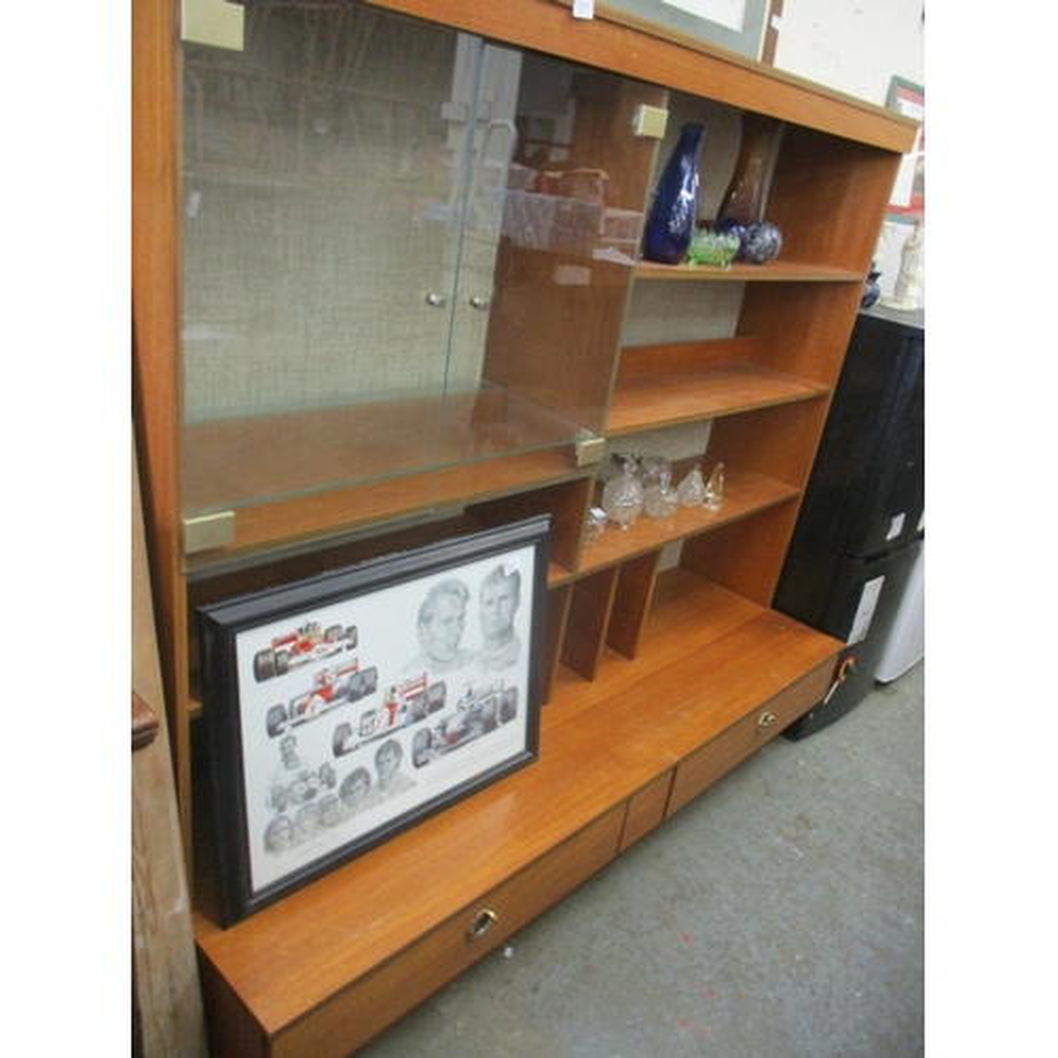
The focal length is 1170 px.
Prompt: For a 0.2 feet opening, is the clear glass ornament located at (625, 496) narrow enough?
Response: No.

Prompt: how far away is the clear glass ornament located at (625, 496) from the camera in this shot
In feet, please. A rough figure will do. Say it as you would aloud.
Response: Eight feet.

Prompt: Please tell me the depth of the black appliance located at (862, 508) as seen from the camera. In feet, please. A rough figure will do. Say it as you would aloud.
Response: Nine feet.

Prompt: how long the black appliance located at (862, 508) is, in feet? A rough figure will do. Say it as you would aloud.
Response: Three feet.

